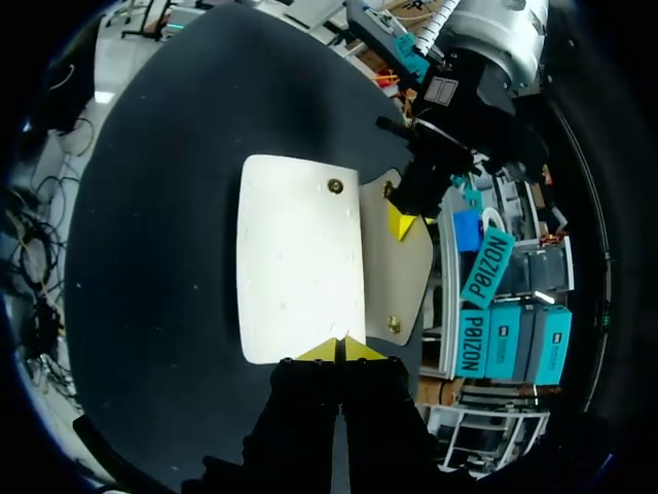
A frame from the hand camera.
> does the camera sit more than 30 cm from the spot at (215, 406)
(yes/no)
no
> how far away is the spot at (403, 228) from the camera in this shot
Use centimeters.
20.1
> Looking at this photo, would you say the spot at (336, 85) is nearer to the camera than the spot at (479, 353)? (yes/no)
yes
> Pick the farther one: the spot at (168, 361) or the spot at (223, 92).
spot at (223, 92)
